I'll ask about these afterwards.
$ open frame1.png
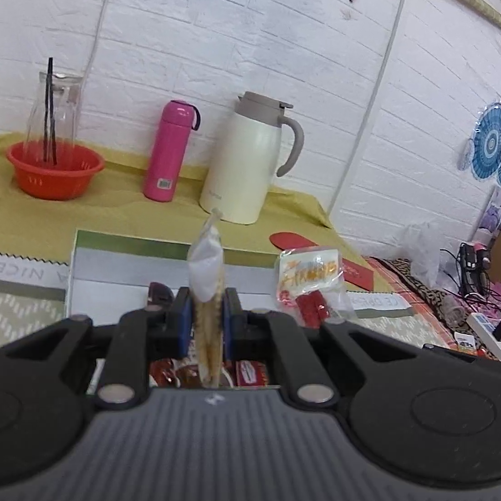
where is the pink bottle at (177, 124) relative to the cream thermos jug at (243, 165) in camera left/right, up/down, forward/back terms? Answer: Left by 12.5 cm, then up by 7.5 cm, then back by 2.8 cm
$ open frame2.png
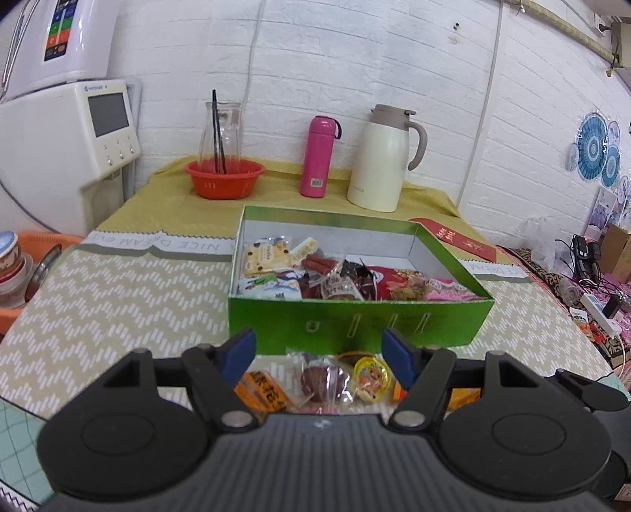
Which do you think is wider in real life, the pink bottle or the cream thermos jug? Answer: The cream thermos jug
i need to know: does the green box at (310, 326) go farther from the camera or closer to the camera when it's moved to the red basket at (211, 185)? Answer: Farther
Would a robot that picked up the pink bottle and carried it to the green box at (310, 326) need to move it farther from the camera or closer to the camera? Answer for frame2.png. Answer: Closer
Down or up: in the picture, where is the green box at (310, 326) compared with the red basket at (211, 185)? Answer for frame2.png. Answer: Down
